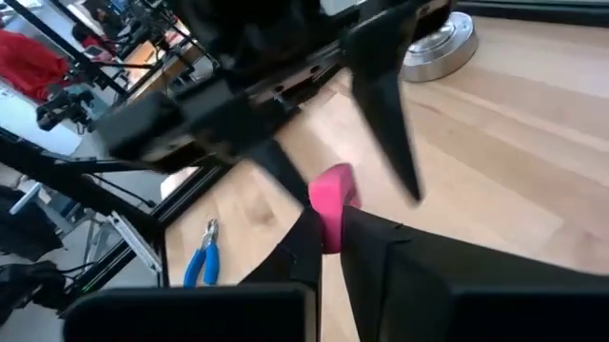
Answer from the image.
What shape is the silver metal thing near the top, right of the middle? It is round, like a short cylinder or disc.
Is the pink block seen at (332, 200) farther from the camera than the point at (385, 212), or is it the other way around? The point at (385, 212).
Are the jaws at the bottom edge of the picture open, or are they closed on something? They are closed on a small pink object.
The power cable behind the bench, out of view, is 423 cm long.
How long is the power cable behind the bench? The power cable behind the bench is 423 cm long.
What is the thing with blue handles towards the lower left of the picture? It looks like a pair of pliers or cutters.
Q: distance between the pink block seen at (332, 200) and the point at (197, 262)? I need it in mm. 473 millimeters.
